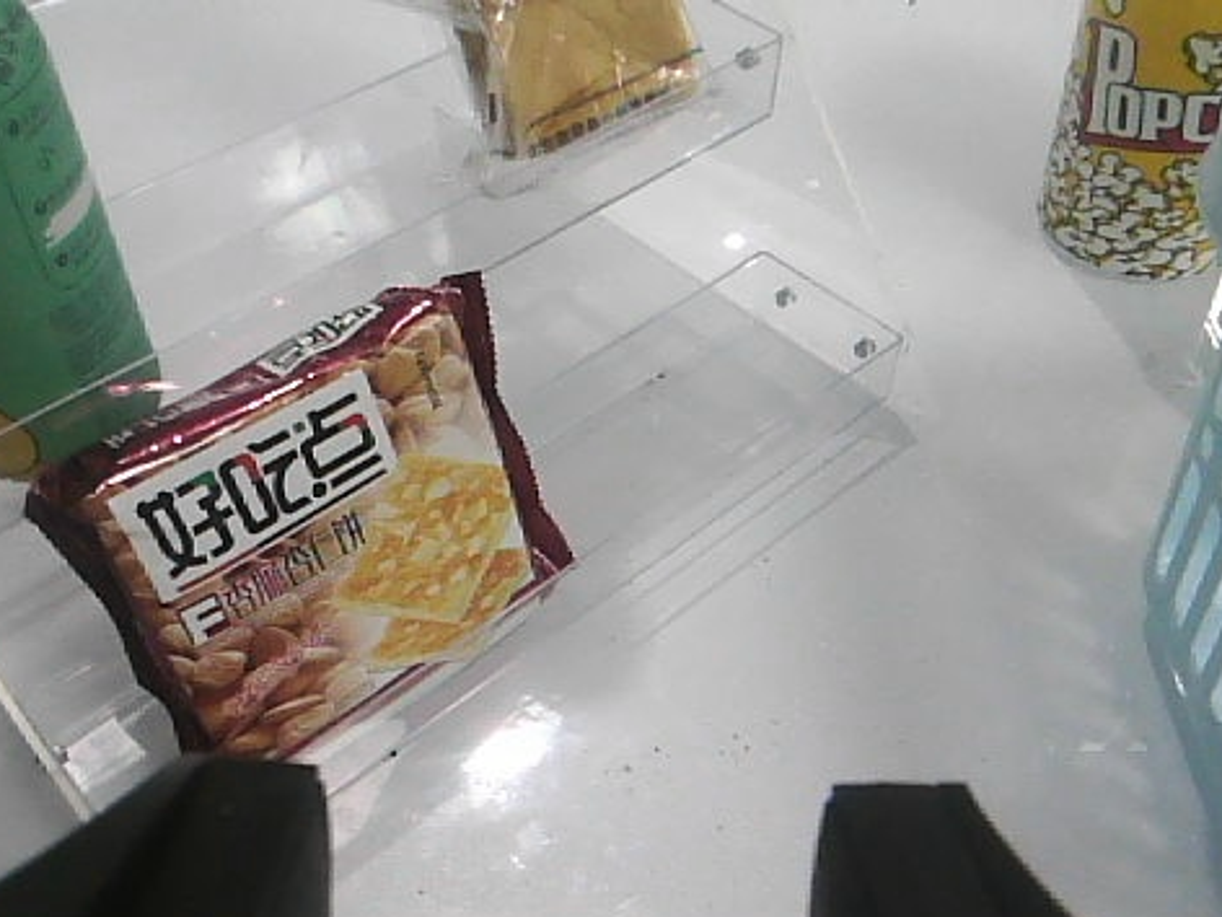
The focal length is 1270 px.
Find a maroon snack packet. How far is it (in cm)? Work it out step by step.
Location: (314, 532)
Opposite edges: (123, 637), (512, 425)
Span in the image = sqrt((512 - 123)^2 + (637 - 425)^2) = 443 px
True span ≈ 13.7 cm
Depth = focal length * true span / span in the image = 1270 * 13.7 / 443 = 39.3 cm
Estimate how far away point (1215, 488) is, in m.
0.385
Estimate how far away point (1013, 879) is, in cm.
9.8
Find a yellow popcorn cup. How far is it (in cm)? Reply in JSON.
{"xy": [1153, 76], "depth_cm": 50.6}
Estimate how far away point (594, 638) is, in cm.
45.5
